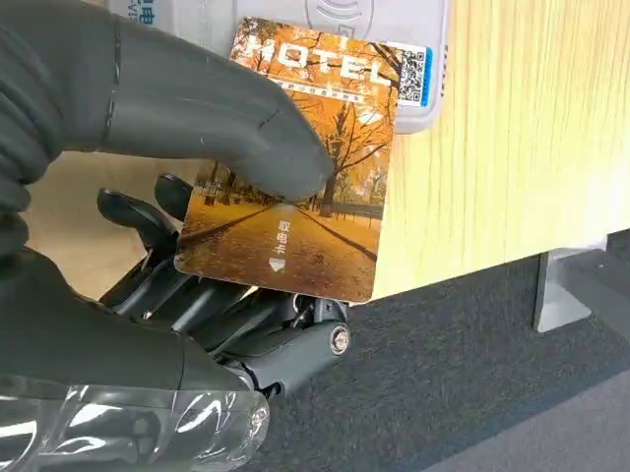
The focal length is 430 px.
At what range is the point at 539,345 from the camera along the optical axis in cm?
157.7

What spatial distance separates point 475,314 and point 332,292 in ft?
4.58

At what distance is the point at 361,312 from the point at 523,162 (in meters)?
0.98

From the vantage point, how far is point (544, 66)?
23.2 cm

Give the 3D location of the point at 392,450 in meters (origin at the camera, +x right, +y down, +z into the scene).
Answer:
(0.255, 0.710, 1.388)

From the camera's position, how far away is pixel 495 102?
0.738 ft

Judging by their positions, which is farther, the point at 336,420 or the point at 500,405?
the point at 500,405

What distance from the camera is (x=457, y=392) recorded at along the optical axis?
145.3 cm

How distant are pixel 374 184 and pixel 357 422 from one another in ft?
4.31

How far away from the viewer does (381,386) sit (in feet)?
4.26

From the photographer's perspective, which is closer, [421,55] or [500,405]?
[421,55]

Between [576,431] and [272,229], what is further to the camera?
[576,431]

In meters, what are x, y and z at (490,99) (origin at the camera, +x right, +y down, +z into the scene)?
(0.093, -0.072, 0.223)

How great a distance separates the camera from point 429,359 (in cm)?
135.6

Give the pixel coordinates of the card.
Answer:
(327,234)

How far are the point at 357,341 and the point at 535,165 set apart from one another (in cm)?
102.4

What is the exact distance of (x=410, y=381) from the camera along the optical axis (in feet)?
4.42

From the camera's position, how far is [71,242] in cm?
17.9
